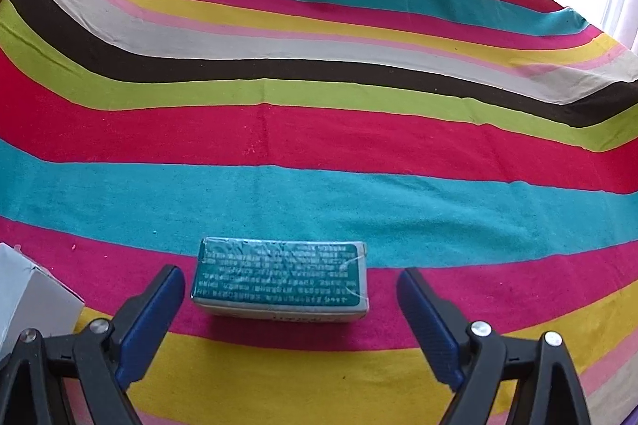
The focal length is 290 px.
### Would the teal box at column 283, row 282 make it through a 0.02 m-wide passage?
nope

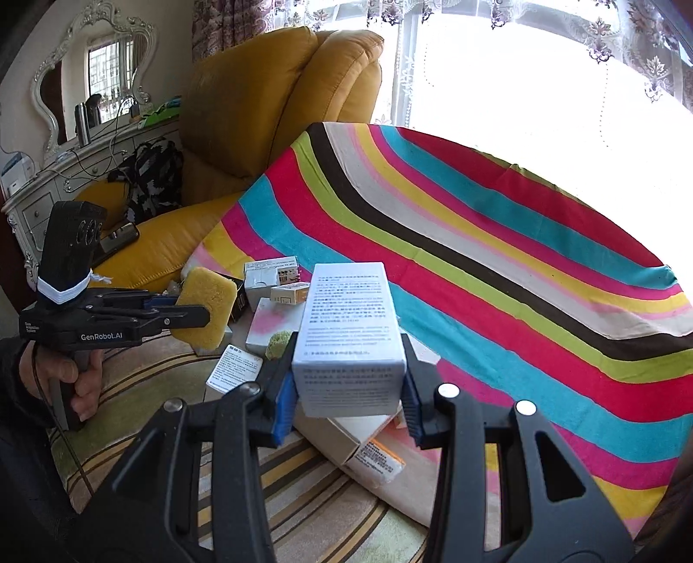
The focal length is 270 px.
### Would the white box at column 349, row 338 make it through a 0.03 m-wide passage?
nope

